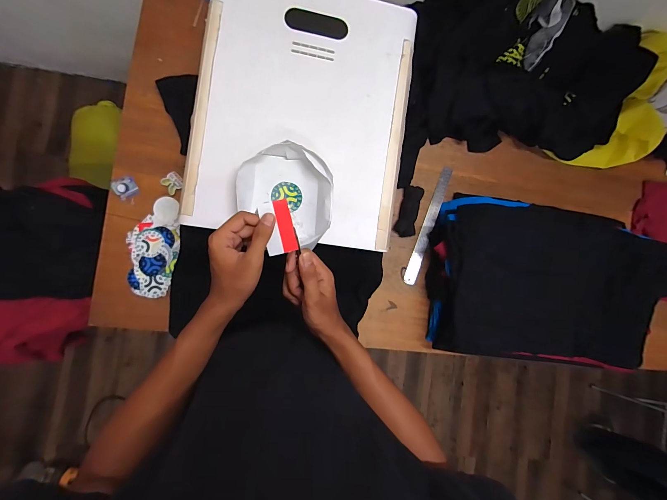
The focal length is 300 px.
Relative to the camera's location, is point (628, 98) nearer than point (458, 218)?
No

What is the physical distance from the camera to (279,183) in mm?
565

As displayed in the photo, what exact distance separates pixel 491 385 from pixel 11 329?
1963 mm

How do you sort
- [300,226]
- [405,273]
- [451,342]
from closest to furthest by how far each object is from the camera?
[300,226] < [451,342] < [405,273]

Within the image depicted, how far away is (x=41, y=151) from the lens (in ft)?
4.370

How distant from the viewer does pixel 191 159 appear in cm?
54.9

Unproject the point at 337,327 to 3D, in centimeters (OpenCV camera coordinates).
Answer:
(0.5, 10.9, 42.5)

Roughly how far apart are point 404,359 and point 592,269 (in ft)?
3.401

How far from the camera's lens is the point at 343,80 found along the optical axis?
0.588m

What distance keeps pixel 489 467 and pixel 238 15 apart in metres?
2.198

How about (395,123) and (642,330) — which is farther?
(642,330)

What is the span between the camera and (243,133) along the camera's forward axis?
0.558 meters

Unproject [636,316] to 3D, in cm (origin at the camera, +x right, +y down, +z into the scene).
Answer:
(69.2, 15.2, 68.7)

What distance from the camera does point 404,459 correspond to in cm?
31.7

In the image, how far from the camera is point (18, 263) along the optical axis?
0.802m

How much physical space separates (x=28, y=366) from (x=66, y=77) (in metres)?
1.278

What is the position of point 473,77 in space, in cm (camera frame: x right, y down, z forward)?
(32.4, -39.7, 69.4)

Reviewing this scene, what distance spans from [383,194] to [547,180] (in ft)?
1.852

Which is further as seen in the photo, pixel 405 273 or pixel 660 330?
pixel 660 330

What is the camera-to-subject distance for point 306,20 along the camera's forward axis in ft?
1.911

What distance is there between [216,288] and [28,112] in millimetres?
1669

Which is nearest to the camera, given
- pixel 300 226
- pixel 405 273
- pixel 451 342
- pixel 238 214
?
pixel 238 214

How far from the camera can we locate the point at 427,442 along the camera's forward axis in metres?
0.406
